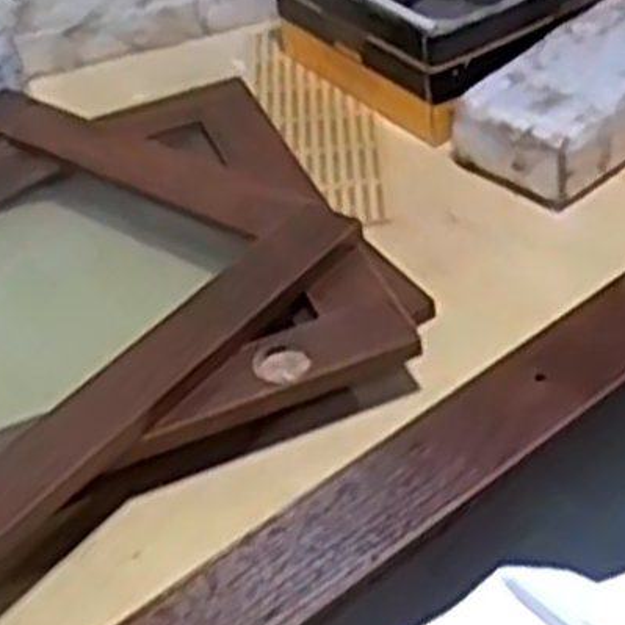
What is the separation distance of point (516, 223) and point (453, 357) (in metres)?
0.143

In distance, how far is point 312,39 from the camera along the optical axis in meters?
1.059

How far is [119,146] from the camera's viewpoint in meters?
0.918

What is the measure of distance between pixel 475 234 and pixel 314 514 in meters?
0.459

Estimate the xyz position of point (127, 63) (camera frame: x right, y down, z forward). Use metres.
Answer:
(-0.161, -0.219, 1.115)

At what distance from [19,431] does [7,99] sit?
37.8cm

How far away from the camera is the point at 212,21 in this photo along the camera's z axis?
114.2cm

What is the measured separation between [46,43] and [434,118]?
0.375m

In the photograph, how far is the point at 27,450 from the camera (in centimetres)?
71.0

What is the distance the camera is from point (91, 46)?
1.131 m

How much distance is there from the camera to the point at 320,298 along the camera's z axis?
0.777 m

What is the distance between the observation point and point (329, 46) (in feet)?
3.404

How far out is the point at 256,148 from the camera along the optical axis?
0.899 metres

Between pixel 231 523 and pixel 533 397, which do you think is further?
pixel 231 523

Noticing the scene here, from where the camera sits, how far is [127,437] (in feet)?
2.341

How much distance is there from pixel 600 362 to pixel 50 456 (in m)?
0.344

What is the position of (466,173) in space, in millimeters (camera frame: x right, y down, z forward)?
(115, -104, 931)

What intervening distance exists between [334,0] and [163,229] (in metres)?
0.276

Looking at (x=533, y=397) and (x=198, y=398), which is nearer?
(x=533, y=397)

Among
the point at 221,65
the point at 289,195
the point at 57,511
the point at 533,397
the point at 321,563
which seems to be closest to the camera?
the point at 321,563

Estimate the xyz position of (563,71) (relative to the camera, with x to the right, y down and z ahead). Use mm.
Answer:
(185, -178, 912)

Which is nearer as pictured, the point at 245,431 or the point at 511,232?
the point at 245,431

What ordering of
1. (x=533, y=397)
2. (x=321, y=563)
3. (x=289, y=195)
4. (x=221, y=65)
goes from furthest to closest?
(x=221, y=65), (x=289, y=195), (x=533, y=397), (x=321, y=563)
